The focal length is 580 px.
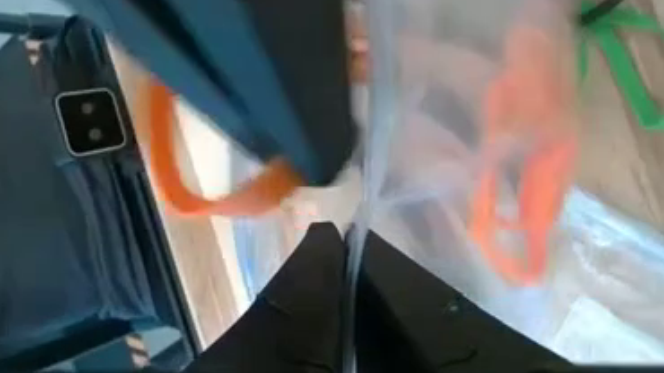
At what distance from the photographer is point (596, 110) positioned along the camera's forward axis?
23.2 centimetres

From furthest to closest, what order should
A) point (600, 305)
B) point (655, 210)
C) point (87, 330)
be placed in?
point (87, 330) > point (600, 305) > point (655, 210)

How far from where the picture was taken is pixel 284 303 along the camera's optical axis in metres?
0.074

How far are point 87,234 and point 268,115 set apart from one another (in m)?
0.689

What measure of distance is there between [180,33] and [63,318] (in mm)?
754

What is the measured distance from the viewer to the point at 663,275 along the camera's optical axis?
234mm

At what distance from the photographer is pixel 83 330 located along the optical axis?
2.547ft

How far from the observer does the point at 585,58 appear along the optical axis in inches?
8.98

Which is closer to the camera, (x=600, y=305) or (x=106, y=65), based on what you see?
(x=600, y=305)

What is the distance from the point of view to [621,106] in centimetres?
22.6

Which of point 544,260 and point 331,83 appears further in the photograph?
point 544,260

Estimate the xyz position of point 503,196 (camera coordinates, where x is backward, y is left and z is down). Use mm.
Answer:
(-251, -71, 4)

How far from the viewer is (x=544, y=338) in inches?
10.45

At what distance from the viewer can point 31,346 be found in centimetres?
74.2

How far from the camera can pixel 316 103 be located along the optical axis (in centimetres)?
9.8

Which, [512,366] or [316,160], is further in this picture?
[316,160]

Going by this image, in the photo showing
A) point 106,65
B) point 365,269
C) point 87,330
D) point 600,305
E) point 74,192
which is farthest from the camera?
point 87,330

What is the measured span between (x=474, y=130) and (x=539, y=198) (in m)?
0.038

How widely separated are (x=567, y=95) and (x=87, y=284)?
660 millimetres

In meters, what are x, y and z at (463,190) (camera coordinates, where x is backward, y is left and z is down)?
(-0.264, -0.058, 0.002)

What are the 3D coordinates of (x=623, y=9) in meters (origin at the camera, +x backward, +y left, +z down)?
(-0.217, -0.107, -0.065)

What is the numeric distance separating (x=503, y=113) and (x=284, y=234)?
0.504 ft

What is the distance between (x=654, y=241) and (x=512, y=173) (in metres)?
0.057
